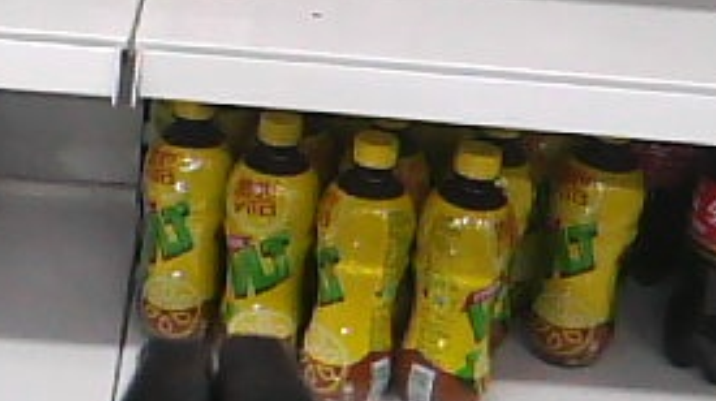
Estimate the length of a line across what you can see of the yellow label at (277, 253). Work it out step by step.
Actual size ≈ 5.7 cm
Edges: (227, 248), (307, 256)
Apparent size = √((307 - 227)² + (256 - 248)²) = 80 px
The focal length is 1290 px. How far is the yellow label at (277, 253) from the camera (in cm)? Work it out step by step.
Depth = focal length × actual size / apparent size = 1290 × 5.7 / 80 = 91.9 cm
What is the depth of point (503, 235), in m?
0.868
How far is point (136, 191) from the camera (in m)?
1.188
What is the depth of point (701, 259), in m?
0.959
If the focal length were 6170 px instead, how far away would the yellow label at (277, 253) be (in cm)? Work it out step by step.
Depth = focal length × actual size / apparent size = 6170 × 5.7 / 80 = 439.6 cm
